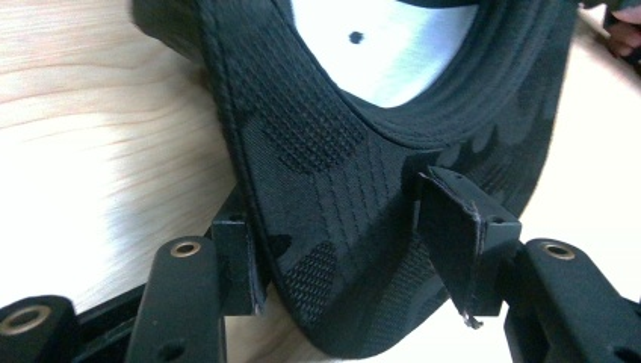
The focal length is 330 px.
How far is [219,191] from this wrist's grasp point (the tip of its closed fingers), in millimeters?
53

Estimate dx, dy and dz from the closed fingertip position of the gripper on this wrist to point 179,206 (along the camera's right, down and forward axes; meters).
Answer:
(-0.059, 0.014, 0.017)

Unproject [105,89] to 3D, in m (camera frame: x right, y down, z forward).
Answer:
(-0.091, -0.039, 0.137)

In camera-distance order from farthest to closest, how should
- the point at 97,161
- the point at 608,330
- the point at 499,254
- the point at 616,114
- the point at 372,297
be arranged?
the point at 616,114, the point at 97,161, the point at 372,297, the point at 499,254, the point at 608,330

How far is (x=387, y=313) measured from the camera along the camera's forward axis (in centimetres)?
10.5

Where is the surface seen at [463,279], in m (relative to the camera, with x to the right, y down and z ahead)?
(0.034, 0.023, 0.078)

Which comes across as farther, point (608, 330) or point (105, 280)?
point (105, 280)

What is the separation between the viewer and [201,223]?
125 mm

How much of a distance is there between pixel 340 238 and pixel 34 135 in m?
0.118

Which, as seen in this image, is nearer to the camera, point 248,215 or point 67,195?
point 248,215

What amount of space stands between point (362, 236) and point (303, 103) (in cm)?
4.0

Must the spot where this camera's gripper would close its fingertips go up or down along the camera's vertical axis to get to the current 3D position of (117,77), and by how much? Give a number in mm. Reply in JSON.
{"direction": "up", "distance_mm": 40}

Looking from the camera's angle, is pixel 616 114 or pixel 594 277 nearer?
pixel 594 277

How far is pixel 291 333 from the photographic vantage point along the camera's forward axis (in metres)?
0.118

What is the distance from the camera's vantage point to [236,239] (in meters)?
0.074

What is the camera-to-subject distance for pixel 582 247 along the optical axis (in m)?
0.190

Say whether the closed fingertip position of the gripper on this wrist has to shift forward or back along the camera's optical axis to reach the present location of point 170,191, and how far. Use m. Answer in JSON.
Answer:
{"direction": "forward", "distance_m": 0.018}

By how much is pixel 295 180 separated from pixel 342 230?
0.066ft

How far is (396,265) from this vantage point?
101mm

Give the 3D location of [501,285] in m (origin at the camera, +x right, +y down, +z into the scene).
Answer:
(0.041, 0.023, 0.074)

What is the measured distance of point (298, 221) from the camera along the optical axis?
8.2 cm

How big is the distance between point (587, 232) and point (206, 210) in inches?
8.54

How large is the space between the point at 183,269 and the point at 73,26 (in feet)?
0.479

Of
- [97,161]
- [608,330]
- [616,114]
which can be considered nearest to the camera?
[608,330]

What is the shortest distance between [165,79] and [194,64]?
0.017m

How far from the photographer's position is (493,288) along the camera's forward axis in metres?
0.075

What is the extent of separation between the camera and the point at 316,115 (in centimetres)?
7.8
